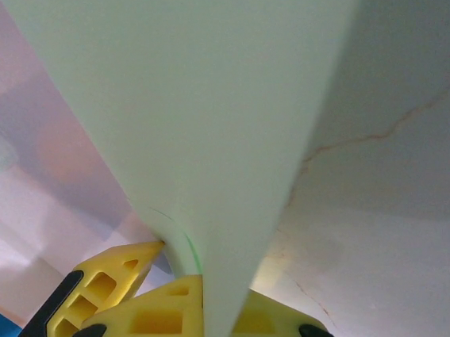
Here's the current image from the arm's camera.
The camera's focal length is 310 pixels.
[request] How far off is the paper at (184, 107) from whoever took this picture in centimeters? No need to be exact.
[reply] 8 centimetres.
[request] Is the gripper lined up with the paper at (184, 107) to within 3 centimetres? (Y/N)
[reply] N.
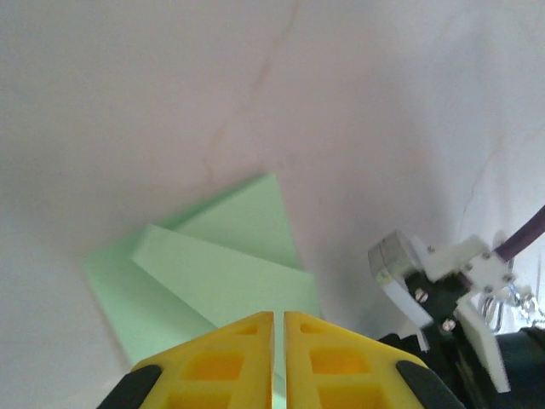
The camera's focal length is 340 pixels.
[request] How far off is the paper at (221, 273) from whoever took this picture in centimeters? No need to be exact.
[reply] 17 centimetres.
